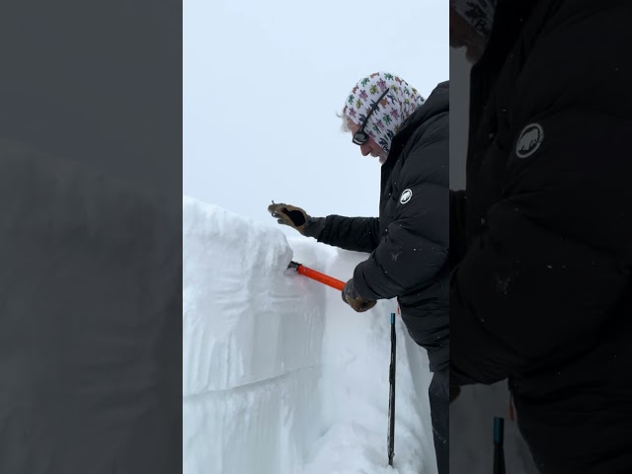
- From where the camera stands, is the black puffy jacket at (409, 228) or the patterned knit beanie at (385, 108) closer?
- the black puffy jacket
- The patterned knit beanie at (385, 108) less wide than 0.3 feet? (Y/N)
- N
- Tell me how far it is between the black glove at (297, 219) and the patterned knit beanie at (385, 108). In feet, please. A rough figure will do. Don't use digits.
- two feet
